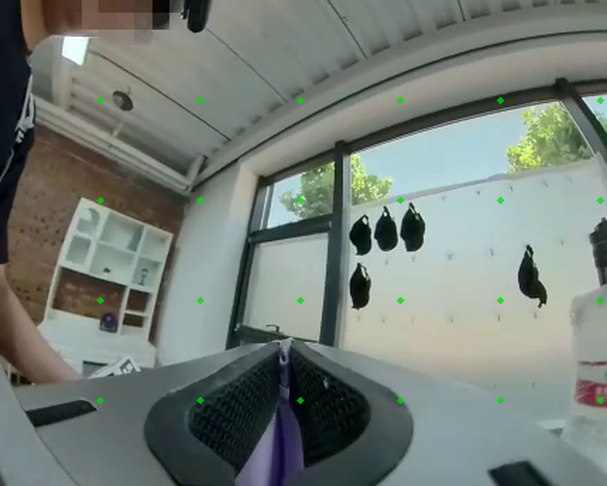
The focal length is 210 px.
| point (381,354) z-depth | 1.03 m |
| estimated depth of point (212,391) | 0.06 m |
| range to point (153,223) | 2.19 m |
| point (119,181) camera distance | 1.88 m |
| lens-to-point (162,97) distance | 1.50 m |
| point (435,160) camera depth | 1.19 m |
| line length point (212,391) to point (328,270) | 1.25 m |
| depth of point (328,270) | 1.29 m |
